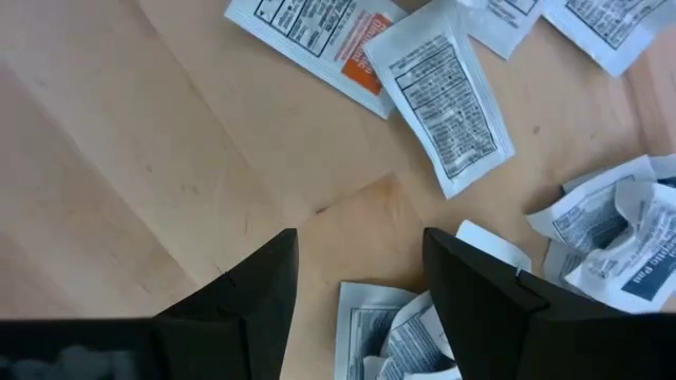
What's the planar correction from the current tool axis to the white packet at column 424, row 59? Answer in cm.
You'd move 1.9 centimeters to the right and 5.6 centimeters up.
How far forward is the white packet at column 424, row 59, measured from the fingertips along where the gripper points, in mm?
29 millimeters or so.
